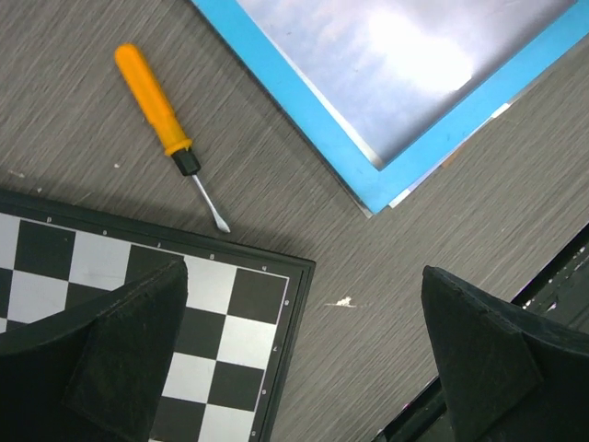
Could you tell me how far apart pixel [40, 122] and pixel [281, 19] really are? Roughly is fine. -> 0.17 meters
checking depth order, pixel [444, 275] or pixel [40, 122] nearer the camera? -> Pixel [444, 275]
Can you measure pixel [444, 275] to pixel [347, 67]? Roughly is fine. -> 0.18 meters
how far away is pixel [414, 196] from the camera in this shot
Roughly is fine. -> 0.28 meters
